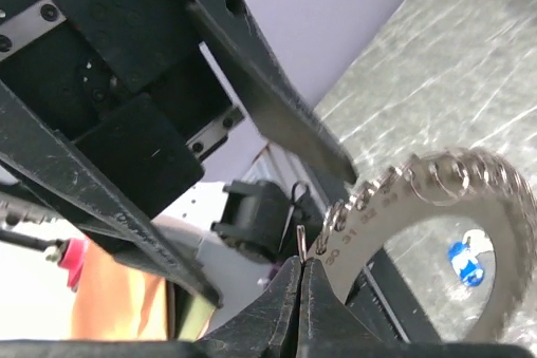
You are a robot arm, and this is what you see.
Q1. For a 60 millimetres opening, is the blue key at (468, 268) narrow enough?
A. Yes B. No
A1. A. Yes

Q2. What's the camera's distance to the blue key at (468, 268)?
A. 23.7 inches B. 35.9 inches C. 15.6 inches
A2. C. 15.6 inches

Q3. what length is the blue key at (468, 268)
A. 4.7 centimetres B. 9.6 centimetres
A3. A. 4.7 centimetres

